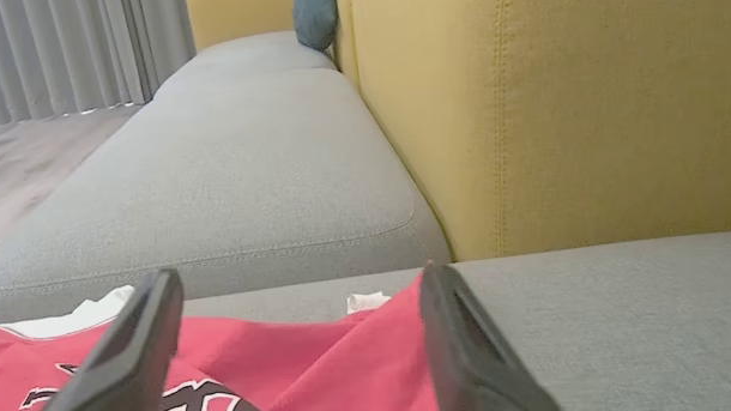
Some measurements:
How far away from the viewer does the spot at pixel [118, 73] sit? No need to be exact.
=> 3.53 meters
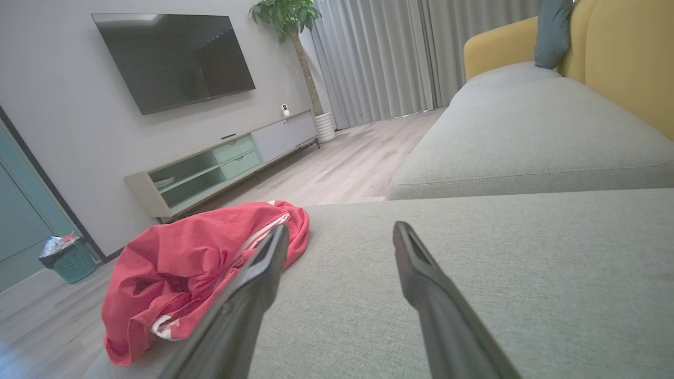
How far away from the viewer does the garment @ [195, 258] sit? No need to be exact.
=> 0.33 meters
